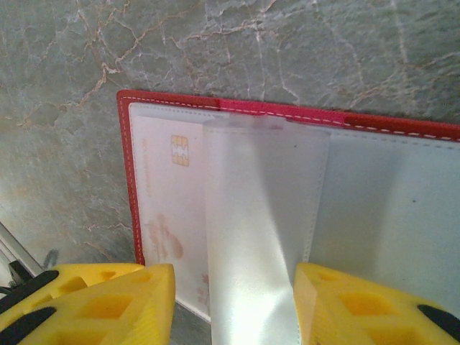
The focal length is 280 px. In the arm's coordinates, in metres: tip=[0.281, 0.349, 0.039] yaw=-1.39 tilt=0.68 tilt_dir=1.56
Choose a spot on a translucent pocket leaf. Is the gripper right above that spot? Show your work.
Translucent pocket leaf: at (259, 230)
Going straight down, the gripper lands at: (238, 271)
Offset right in the picture ≈ 0.006 m
Offset up in the picture ≈ 0.016 m
Picture right, in the arm's axes = (cos(yaw), sin(yaw)) = (cos(-1.39), sin(-1.39)) = (0.180, -0.984)
Picture up, in the arm's axes = (-sin(yaw), cos(yaw)) = (0.984, 0.180)
Move = offset right × picture right + offset up × picture up = 0.006 × (0.180, -0.984) + 0.016 × (0.984, 0.180) = (0.017, -0.003) m
New position = tip + move = (0.281, 0.349) + (0.017, -0.003) = (0.298, 0.346) m
Distance to move = √(0.017² + (-0.003)²) = 0.017 m
Lined up (within 0.02 m)? 0.017 < 0.02, so yes
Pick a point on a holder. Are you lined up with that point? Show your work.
Holder: at (129, 180)
Going straight down, the gripper lands at: (238, 271)
Offset right in the picture ≈ -0.079 m
Offset up in the picture ≈ 0.011 m
Picture right, in the arm's axes = (cos(yaw), sin(yaw)) = (cos(-1.39), sin(-1.39)) = (0.180, -0.984)
Picture up, in the arm's axes = (-sin(yaw), cos(yaw)) = (0.984, 0.180)
Move = offset right × picture right + offset up × picture up = -0.079 × (0.180, -0.984) + 0.011 × (0.984, 0.180) = (-0.003, 0.080) m
New position = tip + move = (0.281, 0.349) + (-0.003, 0.080) = (0.278, 0.429) m
Distance to move = √((-0.003)² + 0.080²) = 0.080 m
Lined up (within 0.02 m)? 0.080 ≥ 0.02, so no
